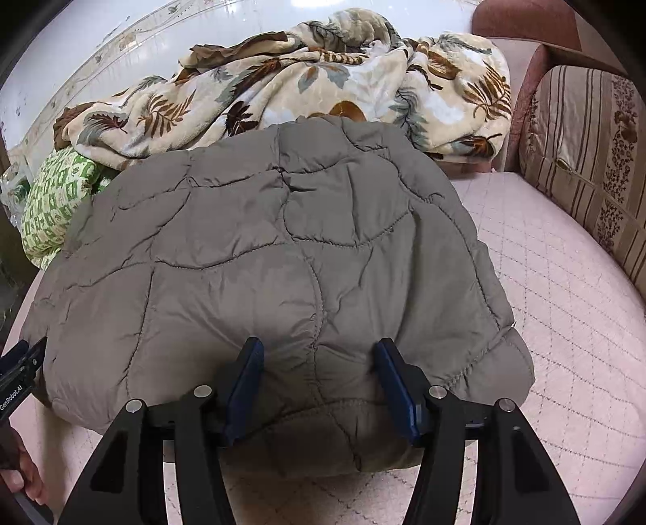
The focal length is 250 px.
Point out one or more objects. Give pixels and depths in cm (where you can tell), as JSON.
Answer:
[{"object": "folded grey jacket", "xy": [282, 258], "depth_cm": 13.4}, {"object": "pink bed", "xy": [565, 323]}]

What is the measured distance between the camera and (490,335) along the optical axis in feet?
0.331

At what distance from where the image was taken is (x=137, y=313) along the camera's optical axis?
0.378ft

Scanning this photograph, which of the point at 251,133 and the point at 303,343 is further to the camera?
the point at 251,133

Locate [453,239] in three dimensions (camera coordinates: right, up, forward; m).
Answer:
(0.080, 0.023, 0.131)

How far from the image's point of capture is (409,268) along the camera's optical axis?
0.418ft

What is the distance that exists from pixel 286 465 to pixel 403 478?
83mm

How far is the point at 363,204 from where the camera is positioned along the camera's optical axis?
15.5 cm

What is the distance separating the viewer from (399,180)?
16.7cm

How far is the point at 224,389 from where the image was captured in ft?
0.240

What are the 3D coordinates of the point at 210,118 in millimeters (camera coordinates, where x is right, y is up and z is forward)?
(-175, 260, 314)

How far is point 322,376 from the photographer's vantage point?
0.340 feet

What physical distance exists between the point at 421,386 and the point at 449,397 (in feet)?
0.038

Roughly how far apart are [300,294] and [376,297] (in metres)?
0.038

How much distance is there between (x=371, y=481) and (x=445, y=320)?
109 millimetres

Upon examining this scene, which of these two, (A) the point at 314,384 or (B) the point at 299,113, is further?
(B) the point at 299,113

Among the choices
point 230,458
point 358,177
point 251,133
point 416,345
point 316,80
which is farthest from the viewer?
point 316,80

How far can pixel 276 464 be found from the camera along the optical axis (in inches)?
3.34
